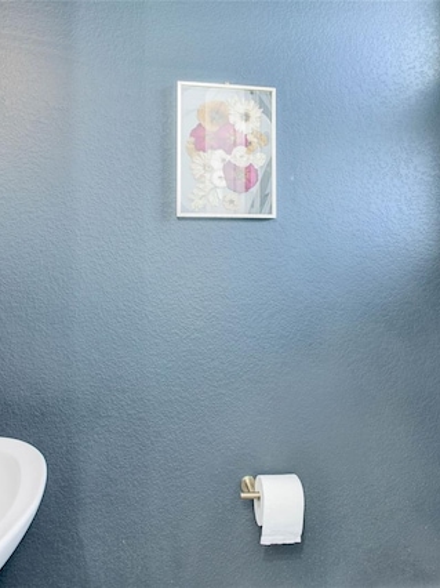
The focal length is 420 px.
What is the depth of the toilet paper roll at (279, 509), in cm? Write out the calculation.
Edge pixels: (279, 474), (279, 544)
True size ≈ 20.3 cm
Size in the image = 544 - 474 = 70 px
Depth = focal length × true size / size in the image = 420 × 20.3 / 70 = 121.8 cm
